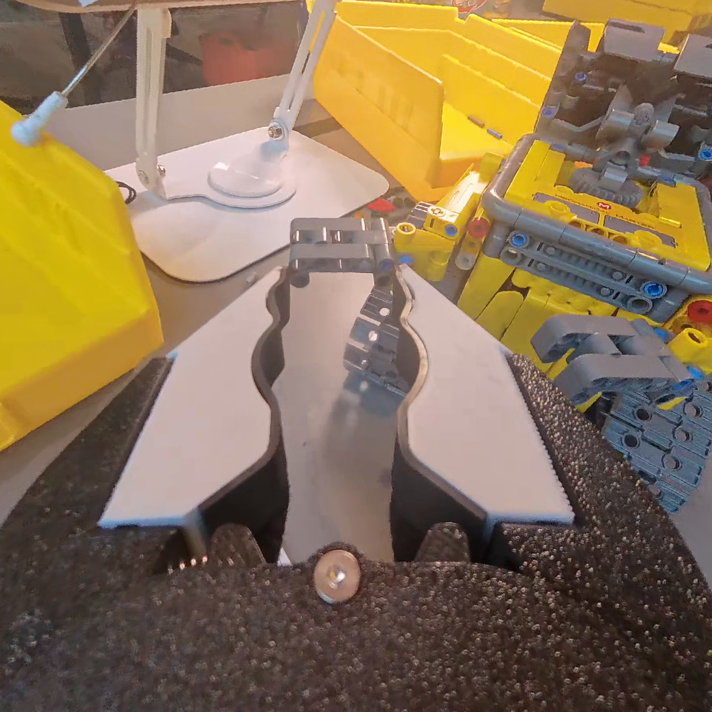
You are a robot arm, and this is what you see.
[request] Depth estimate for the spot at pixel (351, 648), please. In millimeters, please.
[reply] 50 millimeters
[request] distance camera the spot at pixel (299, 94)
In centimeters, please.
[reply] 33.8 centimeters
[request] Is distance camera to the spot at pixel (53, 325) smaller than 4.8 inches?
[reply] no
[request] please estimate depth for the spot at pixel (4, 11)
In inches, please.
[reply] 99.6 inches
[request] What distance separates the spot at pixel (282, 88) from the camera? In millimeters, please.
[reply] 504 millimeters
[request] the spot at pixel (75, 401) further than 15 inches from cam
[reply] no
